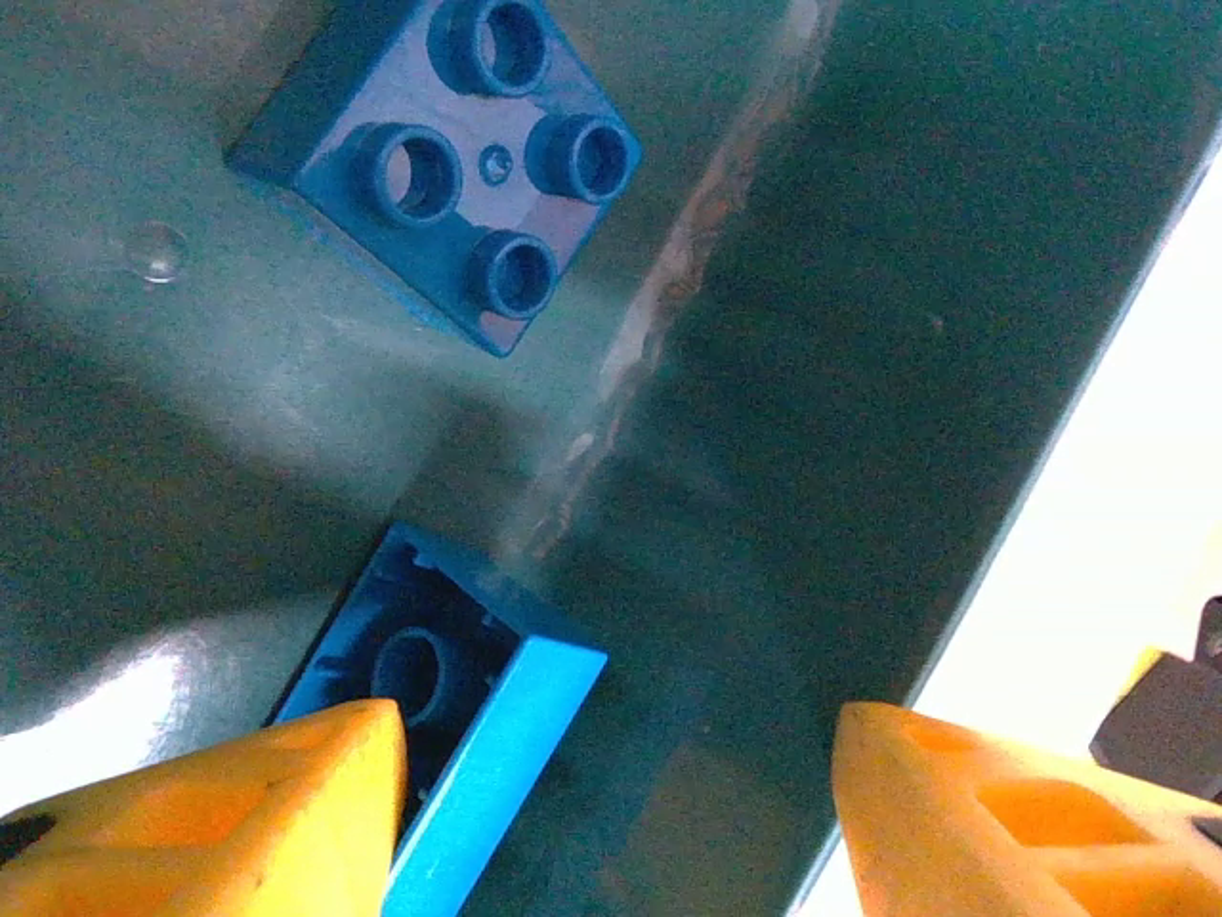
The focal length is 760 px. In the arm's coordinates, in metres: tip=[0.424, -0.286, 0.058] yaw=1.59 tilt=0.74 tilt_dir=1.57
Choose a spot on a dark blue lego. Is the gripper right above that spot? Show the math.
Dark blue lego: pixel (447, 132)
Spot straight below the gripper: (565, 693)
Gap right in the image ≈ 0.001 m
Gap up in the image ≈ 0.068 m
Image right, in the arm's axes = (cos(yaw), sin(yaw)) = (cos(1.59), sin(1.59)) = (-0.019, 1.000)
Image up, in the arm's axes = (-sin(yaw), cos(yaw)) = (-1.000, -0.019)
Move = gap right · image right + gap up · image up = 0.001 · (-0.019, 1.000) + 0.068 · (-1.000, -0.019) = (-0.068, 0.000) m
Goal = tip + move = (0.424, -0.286) + (-0.068, 0.000) = (0.356, -0.286) m
Distance to move = √((-0.068)² + 0.000²) = 0.068 m
Lined up (within 0.02 m)? 0.068 ≥ 0.02, so no
